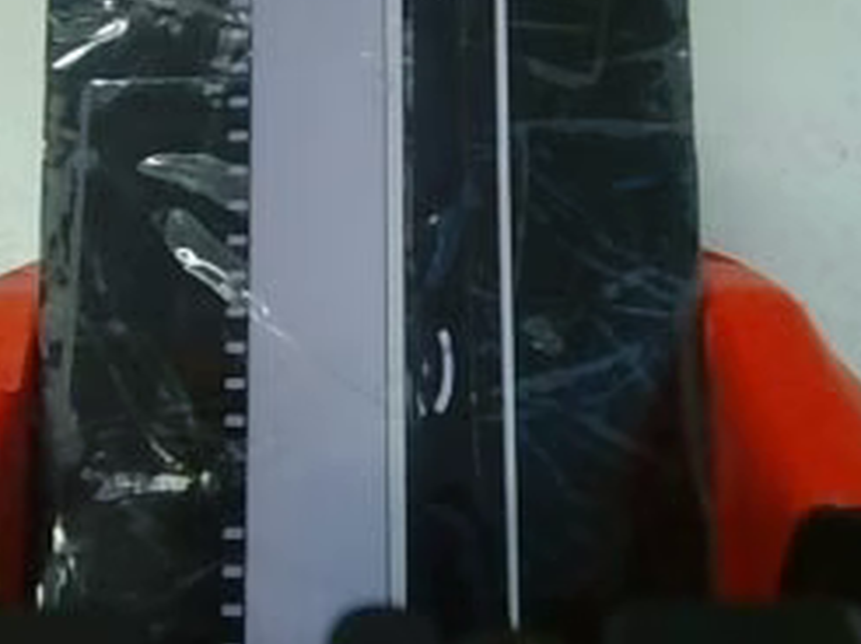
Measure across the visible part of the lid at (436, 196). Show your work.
Real size ~ 6.4 cm
Endpoints: (43, 196), (694, 196)
Size in the image = 694 - 43 = 651 px
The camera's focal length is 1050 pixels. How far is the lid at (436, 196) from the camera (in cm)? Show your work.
Distance = focal length * real size / size in the image = 1050 * 6.4 / 651 = 10.3 cm
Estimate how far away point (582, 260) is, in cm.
10.3
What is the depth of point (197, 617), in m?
0.10
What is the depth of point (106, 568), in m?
0.10
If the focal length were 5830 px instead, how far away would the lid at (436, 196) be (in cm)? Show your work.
Distance = focal length * real size / size in the image = 5830 * 6.4 / 651 = 57.3 cm
